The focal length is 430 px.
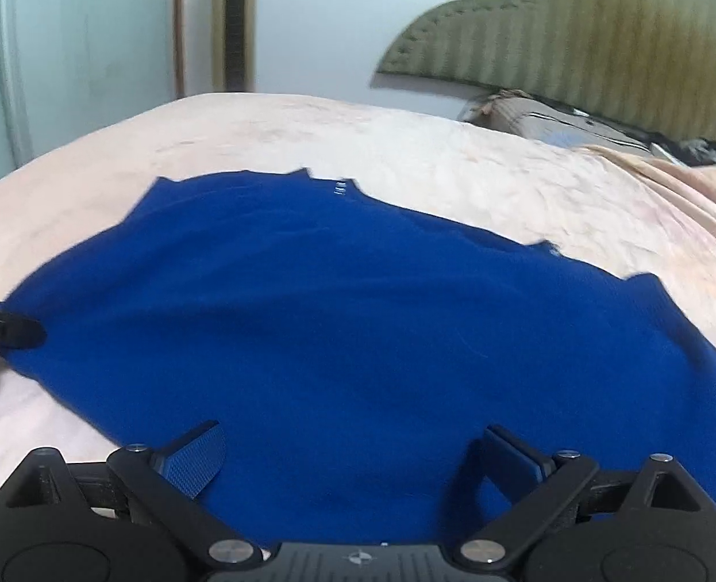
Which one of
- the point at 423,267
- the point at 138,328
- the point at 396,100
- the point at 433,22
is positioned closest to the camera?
the point at 138,328

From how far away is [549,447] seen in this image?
0.160m

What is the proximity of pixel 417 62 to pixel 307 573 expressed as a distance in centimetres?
145.0

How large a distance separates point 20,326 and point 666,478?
0.884ft

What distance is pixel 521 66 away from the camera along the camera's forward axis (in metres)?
1.200

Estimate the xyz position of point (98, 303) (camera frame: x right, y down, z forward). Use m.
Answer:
(-0.146, 0.004, 0.211)

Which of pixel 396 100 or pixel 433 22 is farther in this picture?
pixel 396 100

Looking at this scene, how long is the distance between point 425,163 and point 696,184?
46.2cm

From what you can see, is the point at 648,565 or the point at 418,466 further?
the point at 418,466

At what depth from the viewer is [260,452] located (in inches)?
5.87

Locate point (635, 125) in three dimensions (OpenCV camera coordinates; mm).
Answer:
(992, -621, 1227)

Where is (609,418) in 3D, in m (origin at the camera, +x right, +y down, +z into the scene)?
(0.119, 0.058, 0.171)

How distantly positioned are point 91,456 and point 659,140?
1392 mm

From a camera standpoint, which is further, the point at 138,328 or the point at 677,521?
the point at 138,328

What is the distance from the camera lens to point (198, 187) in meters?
0.336

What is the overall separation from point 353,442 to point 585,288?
17.7 centimetres

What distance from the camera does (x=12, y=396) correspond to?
169mm

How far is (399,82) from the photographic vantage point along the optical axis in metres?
1.324

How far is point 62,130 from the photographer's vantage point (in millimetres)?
866

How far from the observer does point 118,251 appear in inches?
9.52

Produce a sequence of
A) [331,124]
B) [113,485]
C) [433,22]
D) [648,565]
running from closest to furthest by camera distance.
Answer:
[648,565]
[113,485]
[331,124]
[433,22]

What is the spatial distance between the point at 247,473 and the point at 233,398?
1.66 inches

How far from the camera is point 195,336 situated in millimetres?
195
